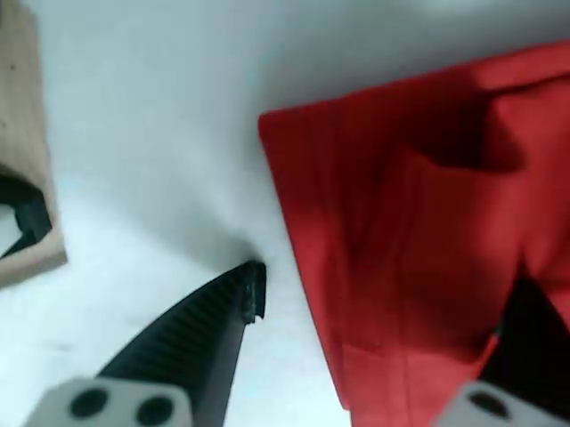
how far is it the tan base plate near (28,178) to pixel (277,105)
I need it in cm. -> 7.2 centimetres
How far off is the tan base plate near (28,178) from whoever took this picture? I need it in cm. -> 11.1 centimetres
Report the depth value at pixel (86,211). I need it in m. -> 0.123 metres
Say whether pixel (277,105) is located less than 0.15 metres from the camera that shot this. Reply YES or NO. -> YES
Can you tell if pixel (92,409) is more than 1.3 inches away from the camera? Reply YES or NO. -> YES
